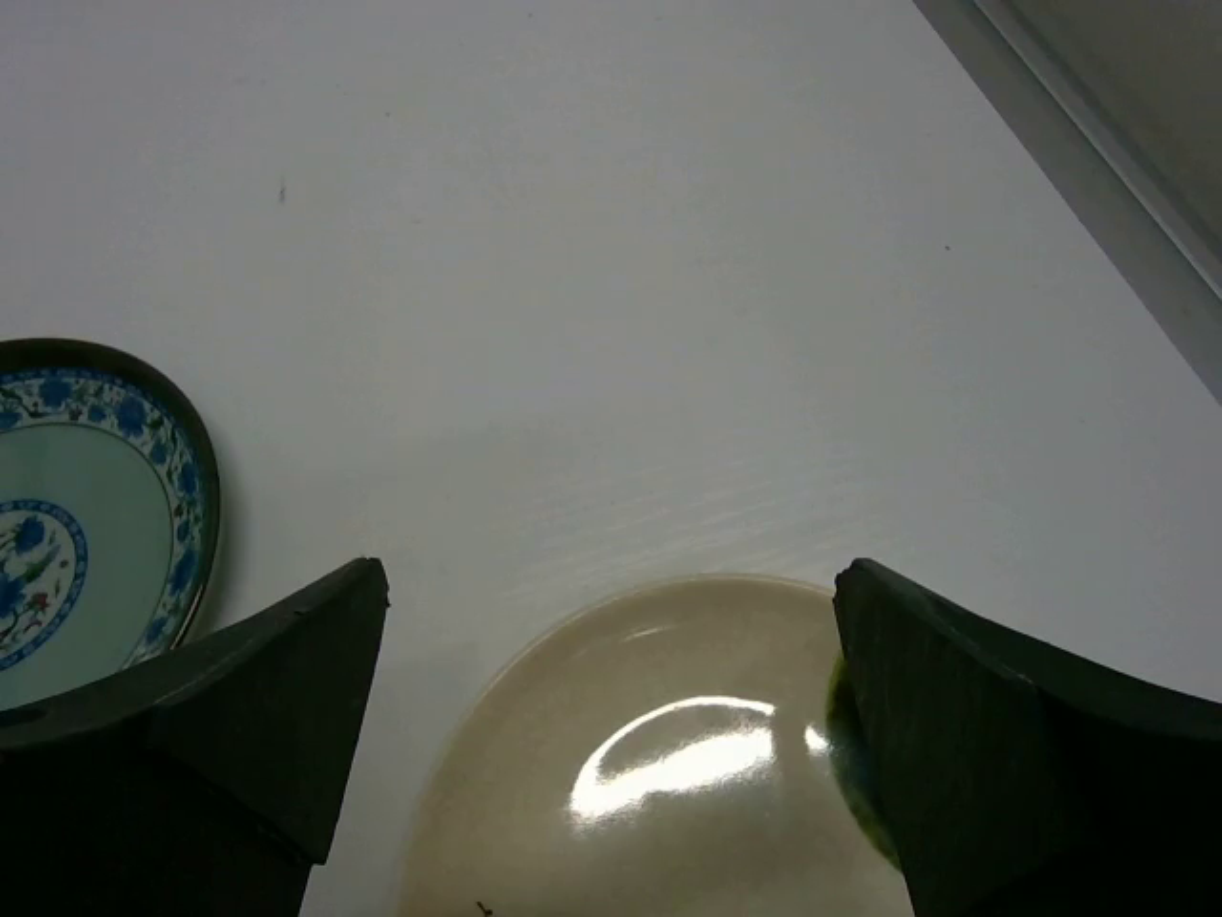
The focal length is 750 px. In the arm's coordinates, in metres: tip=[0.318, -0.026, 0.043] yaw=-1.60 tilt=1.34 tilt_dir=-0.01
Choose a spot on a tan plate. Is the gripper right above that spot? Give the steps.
Tan plate: pixel (638, 772)
Where the gripper would land: (629, 643)
Gap right in the picture ≈ 0.002 m
Gap up in the picture ≈ -0.031 m
Picture right, in the arm's axes = (cos(yaw), sin(yaw)) = (cos(-1.60), sin(-1.60)) = (-0.029, -1.000)
Picture up, in the arm's axes = (-sin(yaw), cos(yaw)) = (1.000, -0.029)
Move = gap right × picture right + gap up × picture up = 0.002 × (-0.029, -1.000) + (-0.031) × (1.000, -0.029) = (-0.031, -0.001) m
Target = tip + move = (0.318, -0.026) + (-0.031, -0.001) = (0.287, -0.027) m
Length of the move = √((-0.031)² + (-0.001)²) = 0.031 m
Lined up (within 0.02 m)? 0.031 ≥ 0.02, so no
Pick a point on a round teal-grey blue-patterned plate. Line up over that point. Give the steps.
Round teal-grey blue-patterned plate: pixel (107, 463)
Where the gripper would land: (629, 643)
Gap right in the picture ≈ -0.160 m
Gap up in the picture ≈ 0.057 m
Picture right, in the arm's axes = (cos(yaw), sin(yaw)) = (cos(-1.60), sin(-1.60)) = (-0.029, -1.000)
Picture up, in the arm's axes = (-sin(yaw), cos(yaw)) = (1.000, -0.029)
Move = gap right × picture right + gap up × picture up = -0.160 × (-0.029, -1.000) + 0.057 × (1.000, -0.029) = (0.062, 0.158) m
Target = tip + move = (0.318, -0.026) + (0.062, 0.158) = (0.380, 0.132) m
Length of the move = √(0.062² + 0.158²) = 0.170 m
Lined up to begin with (within 0.02 m)? 0.170 ≥ 0.02, so no
